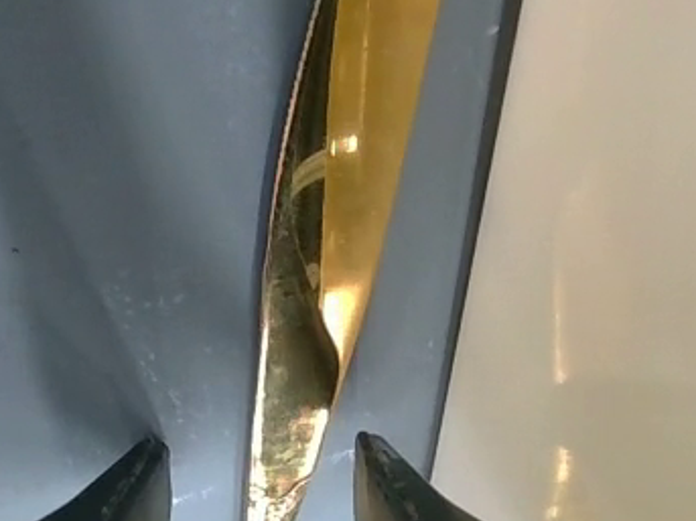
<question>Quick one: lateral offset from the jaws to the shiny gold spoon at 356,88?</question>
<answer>Around 0.5 inches right.</answer>
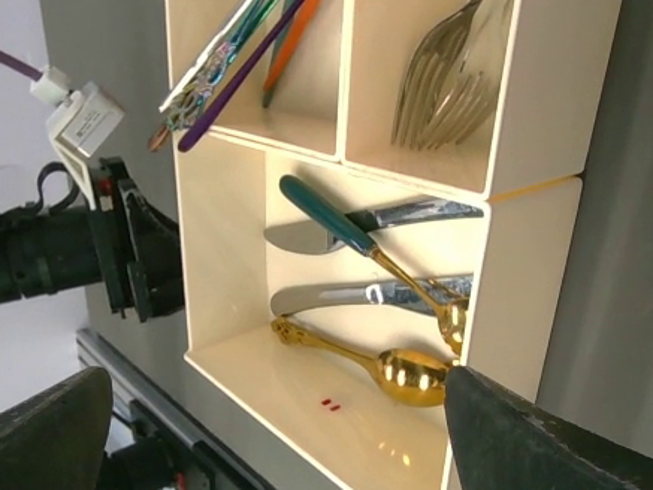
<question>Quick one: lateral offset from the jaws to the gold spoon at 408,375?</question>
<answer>Around 2.8 inches right.</answer>
